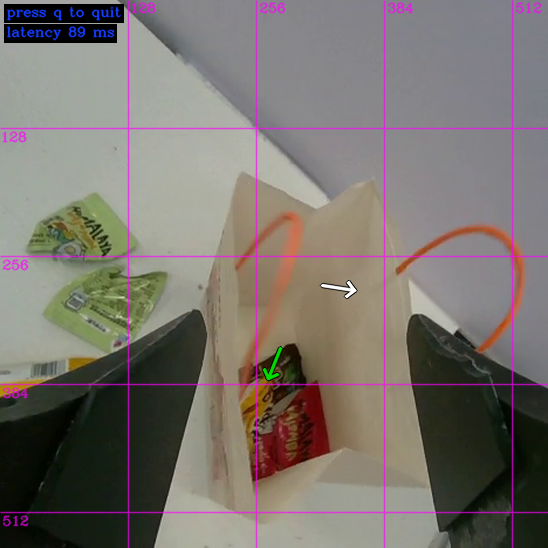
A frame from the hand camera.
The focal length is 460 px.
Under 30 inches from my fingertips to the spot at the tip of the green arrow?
yep

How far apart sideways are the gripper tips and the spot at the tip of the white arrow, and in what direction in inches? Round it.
right: 1

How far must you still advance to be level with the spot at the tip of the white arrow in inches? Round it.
6

